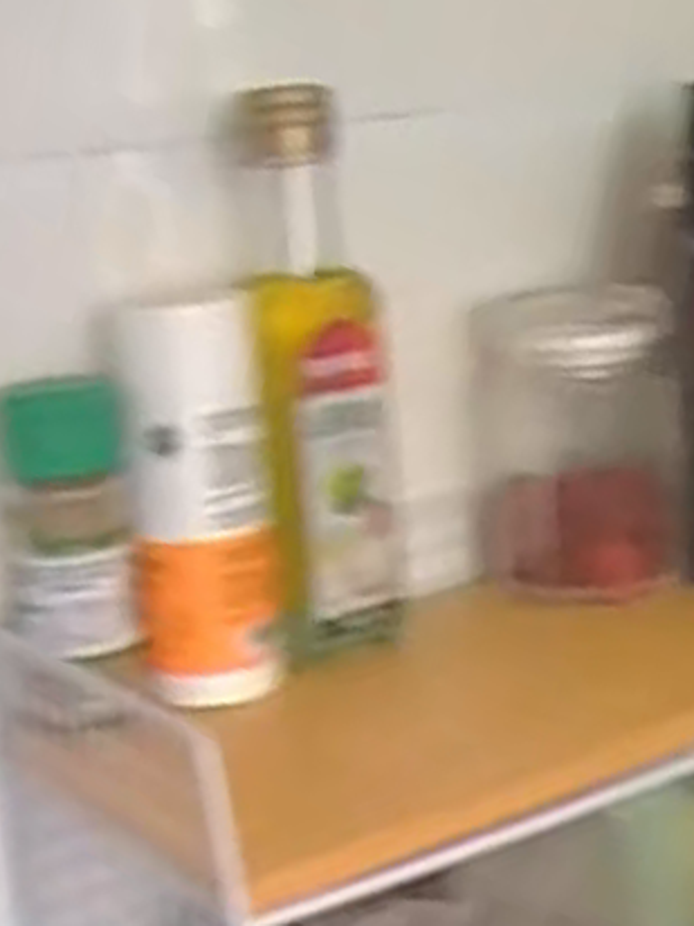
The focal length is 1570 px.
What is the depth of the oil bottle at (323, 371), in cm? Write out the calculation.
Edge pixels: (282, 83), (356, 644)
Physical size ≈ 18.5 cm
Size in pixels = sqrt((356 - 282)^2 + (644 - 83)^2) = 566 px
Depth = focal length * physical size / size in pixels = 1570 * 18.5 / 566 = 51.3 cm
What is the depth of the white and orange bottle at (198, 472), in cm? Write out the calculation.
Edge pixels: (182, 293), (222, 705)
Physical size ≈ 13.2 cm
Size in pixels = sqrt((222 - 182)^2 + (705 - 293)^2) = 414 px
Depth = focal length * physical size / size in pixels = 1570 * 13.2 / 414 = 50.1 cm
